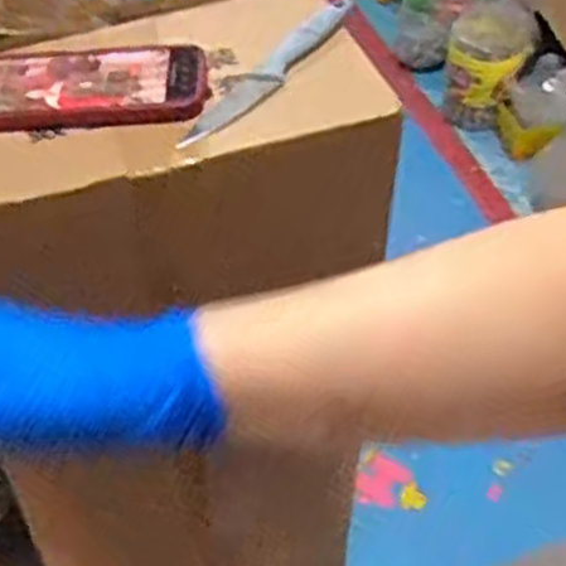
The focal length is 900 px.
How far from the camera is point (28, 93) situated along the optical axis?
0.62m

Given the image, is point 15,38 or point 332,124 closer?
point 332,124

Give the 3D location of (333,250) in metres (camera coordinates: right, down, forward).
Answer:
(0.036, -0.024, 0.659)

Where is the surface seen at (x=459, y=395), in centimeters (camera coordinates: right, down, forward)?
(6.9, 4.4, 35.5)

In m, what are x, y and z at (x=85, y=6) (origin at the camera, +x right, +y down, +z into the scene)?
(-0.151, -0.210, 0.692)

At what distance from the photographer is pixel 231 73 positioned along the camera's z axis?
644mm

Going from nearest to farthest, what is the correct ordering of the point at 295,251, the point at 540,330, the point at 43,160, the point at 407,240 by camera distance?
the point at 540,330 < the point at 43,160 < the point at 295,251 < the point at 407,240

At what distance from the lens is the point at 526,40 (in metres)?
2.01

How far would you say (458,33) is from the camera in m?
1.94

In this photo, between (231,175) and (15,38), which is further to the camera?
(15,38)

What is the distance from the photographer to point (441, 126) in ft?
6.44

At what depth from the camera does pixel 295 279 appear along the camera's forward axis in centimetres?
66.4

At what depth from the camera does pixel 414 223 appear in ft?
5.96

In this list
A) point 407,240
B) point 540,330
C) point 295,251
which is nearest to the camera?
point 540,330

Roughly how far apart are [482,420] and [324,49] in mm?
363

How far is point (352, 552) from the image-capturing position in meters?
1.26

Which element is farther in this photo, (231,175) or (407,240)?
(407,240)

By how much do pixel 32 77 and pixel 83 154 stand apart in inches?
3.61

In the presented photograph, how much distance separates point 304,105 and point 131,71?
0.413 ft

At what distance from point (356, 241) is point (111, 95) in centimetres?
20.2

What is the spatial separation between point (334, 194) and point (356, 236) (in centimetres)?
4.1

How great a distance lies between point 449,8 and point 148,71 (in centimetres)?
157.6

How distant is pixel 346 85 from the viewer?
63.1 cm
